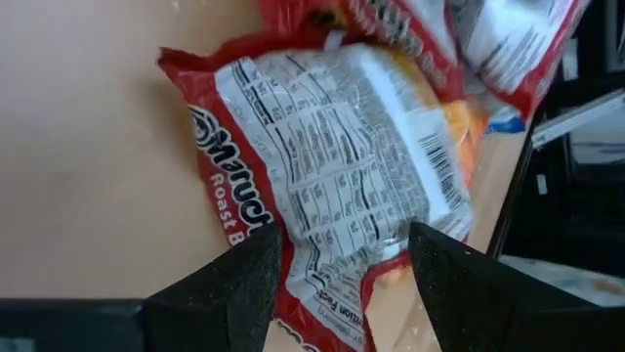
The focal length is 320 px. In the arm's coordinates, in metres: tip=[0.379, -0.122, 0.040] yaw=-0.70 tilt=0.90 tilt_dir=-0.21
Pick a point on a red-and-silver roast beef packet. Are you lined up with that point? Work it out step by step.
Red-and-silver roast beef packet: at (332, 166)
Spot straight below the gripper: (344, 234)
Gap right in the image ≈ -0.012 m
Gap up in the image ≈ 0.022 m
Image right, in the arm's axes = (cos(yaw), sin(yaw)) = (cos(-0.70), sin(-0.70)) = (0.765, -0.644)
Image up, in the arm's axes = (-sin(yaw), cos(yaw)) = (0.644, 0.765)
Move = gap right × image right + gap up × image up = -0.012 × (0.765, -0.644) + 0.022 × (0.644, 0.765) = (0.005, 0.025) m
New position = tip + move = (0.379, -0.122) + (0.005, 0.025) = (0.384, -0.097) m
Length of the move = √(0.005² + 0.025²) = 0.025 m
Lined up (within 0.02 m)? 0.025 ≥ 0.02, so no
